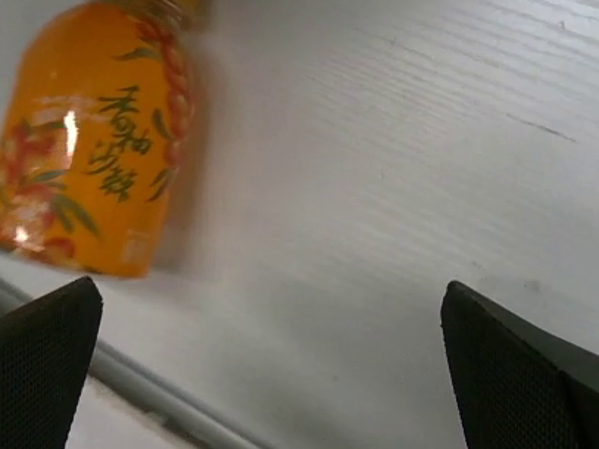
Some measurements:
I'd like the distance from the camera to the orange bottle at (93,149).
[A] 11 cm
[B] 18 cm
[B] 18 cm
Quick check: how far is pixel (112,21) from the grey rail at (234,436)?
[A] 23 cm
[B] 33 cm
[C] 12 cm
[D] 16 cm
[D] 16 cm
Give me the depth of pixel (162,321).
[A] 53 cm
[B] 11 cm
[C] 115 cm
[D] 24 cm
[D] 24 cm
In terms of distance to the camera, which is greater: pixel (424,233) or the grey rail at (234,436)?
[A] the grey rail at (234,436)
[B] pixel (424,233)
[A] the grey rail at (234,436)
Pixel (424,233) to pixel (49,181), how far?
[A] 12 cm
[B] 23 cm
[A] 12 cm
